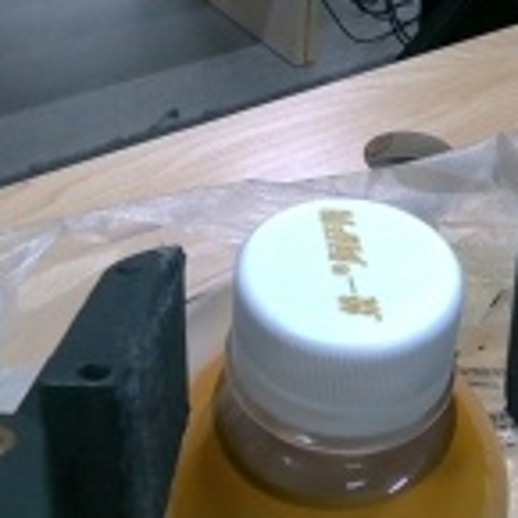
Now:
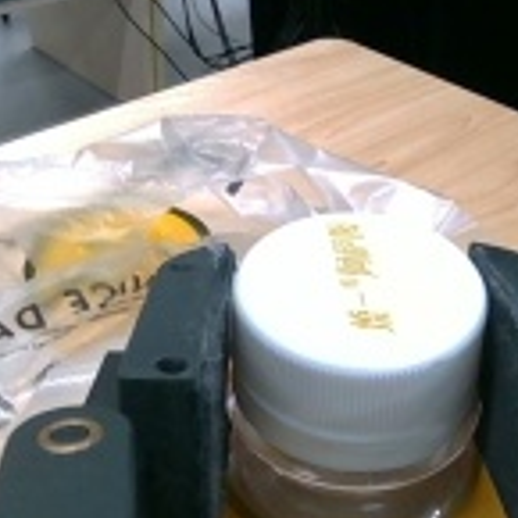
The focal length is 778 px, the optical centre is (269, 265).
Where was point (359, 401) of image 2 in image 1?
moved
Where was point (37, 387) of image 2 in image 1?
hidden
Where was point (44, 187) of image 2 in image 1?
hidden
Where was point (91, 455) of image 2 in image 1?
on the gripper
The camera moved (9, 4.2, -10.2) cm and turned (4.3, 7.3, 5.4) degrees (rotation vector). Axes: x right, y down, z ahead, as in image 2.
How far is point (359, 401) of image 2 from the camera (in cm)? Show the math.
Same point in image 1: it moved, so can't triangulate
Depth by eye ≈ 7.5 cm
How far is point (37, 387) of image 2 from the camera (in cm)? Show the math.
Same point in image 1: hidden, so can't triangulate
Depth by eye ≈ 35.3 cm
